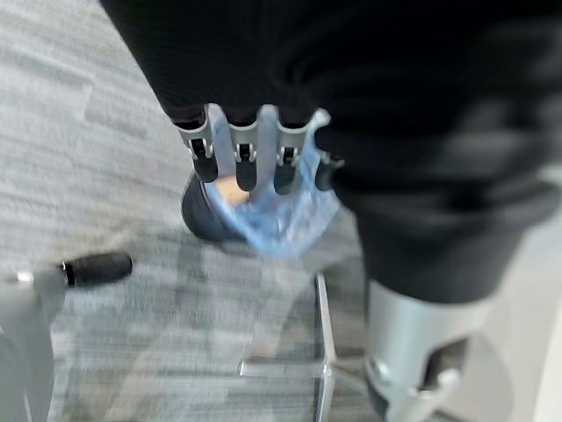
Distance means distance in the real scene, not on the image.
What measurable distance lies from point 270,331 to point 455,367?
0.622 metres

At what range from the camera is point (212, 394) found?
586 mm

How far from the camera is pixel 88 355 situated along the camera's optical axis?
0.508m

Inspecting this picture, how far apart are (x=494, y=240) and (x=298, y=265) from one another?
2.135 ft

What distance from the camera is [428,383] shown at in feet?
0.227

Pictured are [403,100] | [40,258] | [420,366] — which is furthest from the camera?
[40,258]

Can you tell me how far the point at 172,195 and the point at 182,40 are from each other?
1.856 feet

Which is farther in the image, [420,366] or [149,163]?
[149,163]

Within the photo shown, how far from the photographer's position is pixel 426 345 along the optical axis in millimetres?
64

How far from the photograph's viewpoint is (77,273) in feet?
1.578

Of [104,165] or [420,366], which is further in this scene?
[104,165]

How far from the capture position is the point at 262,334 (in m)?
0.637

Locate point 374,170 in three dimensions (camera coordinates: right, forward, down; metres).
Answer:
(0.018, 0.055, -0.011)

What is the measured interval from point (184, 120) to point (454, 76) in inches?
4.43

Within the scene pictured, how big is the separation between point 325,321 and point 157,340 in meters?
0.375

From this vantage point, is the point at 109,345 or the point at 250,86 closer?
the point at 250,86

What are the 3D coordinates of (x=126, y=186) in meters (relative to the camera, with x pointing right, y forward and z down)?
(-0.318, 0.549, -0.079)

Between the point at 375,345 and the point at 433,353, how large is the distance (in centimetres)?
1.5

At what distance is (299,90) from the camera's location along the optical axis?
6.2cm

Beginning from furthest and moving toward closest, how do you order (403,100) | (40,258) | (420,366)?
(40,258) > (420,366) > (403,100)

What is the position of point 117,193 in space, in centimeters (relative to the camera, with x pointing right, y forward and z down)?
(-33.3, 54.2, -6.4)

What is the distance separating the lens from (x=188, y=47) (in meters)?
0.063

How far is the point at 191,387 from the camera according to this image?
572 mm
